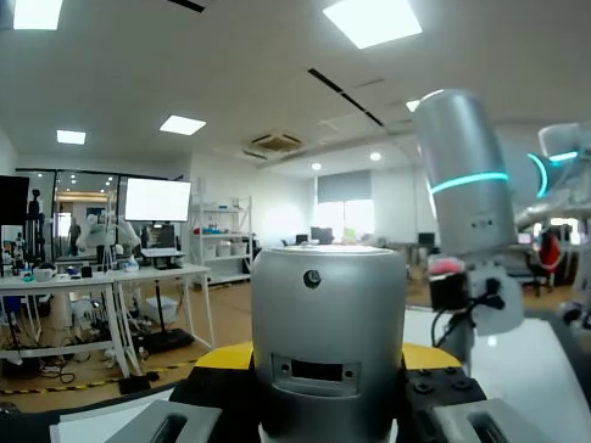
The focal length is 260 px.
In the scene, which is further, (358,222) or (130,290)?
(358,222)

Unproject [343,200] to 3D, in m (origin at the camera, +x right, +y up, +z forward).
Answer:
(1.070, 0.487, 5.776)

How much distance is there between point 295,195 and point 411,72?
176.83 inches

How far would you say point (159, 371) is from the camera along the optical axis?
4.960ft

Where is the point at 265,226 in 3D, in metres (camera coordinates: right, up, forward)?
(-0.692, -0.121, 5.832)

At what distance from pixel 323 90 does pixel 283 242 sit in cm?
398.5

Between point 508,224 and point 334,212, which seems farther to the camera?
point 334,212

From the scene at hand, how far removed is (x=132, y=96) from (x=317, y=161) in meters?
3.716

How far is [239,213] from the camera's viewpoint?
5.459 metres

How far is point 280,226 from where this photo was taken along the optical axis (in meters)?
6.101

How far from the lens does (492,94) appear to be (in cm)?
212.2

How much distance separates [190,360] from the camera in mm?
1768

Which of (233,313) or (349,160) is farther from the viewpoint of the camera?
(349,160)

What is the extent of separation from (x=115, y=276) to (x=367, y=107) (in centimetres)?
330.7

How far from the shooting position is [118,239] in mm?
4064

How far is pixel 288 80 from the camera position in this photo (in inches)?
99.57

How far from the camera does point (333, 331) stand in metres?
0.067
